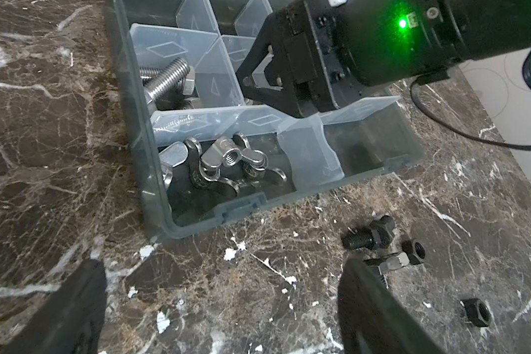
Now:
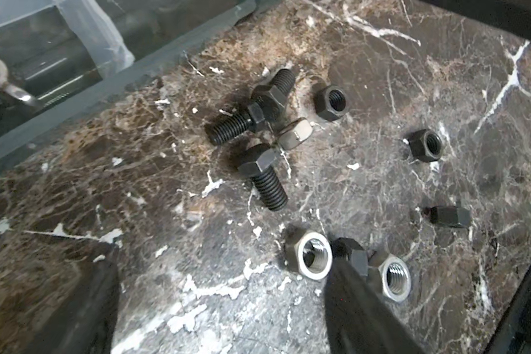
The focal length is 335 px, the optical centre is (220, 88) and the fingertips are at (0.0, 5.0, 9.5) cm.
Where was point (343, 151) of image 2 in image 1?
[420, 290]
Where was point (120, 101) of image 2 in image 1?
[299, 199]
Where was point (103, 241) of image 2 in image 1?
[286, 280]
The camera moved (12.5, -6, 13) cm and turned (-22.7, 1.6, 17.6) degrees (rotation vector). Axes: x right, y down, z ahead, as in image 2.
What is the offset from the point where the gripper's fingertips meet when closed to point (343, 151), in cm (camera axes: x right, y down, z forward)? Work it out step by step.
Same point in image 1: (420, 290)
Lens distortion: small
With the camera's turn undone = (420, 290) rotated by (22.7, -1.6, -17.6) degrees = (414, 80)
Parallax in x = 414 - 343 = 71 px
Pixels from centre = 414 - 220 = 194 px
Depth = (focal length * move right - pixels from centre * move ahead) / parallax = (335 * 12.5 - 194 * 13) / 71 = (4187.5 - 2522) / 71 = 1665.5 / 71 = 23.5 cm
Right of the camera: about 8.7 cm
Down from the camera: about 4.1 cm
Offset = (right, down, depth) - fingertips = (8.7, 4.1, 23.5) - (0.0, 5.0, 9.5) = (8.7, -0.9, 14.0) cm
Between the fingers? no
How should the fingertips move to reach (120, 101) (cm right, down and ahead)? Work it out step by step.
Same point in image 1: (299, 199)
Lens distortion: small
With the camera's turn undone = (299, 199) rotated by (22.7, -1.6, -17.6) degrees = (295, 38)
Parallax in x = 295 - 120 = 175 px
Pixels from centre = 295 - 220 = 75 px
Depth = (focal length * move right - pixels from centre * move ahead) / parallax = (335 * 12.5 - 75 * 13) / 175 = (4187.5 - 975) / 175 = 3212.5 / 175 = 18.4 cm
Right of the camera = (x - centre x) * depth / focal length = (120 - 220) * 18.4 / 335 = -5.5 cm
Down from the camera = (y - centre y) * depth / focal length = (101 - 88) * 18.4 / 335 = 0.7 cm
Offset = (right, down, depth) - fingertips = (-5.5, 0.7, 18.4) - (0.0, 5.0, 9.5) = (-5.5, -4.3, 8.9) cm
Between the fingers? no
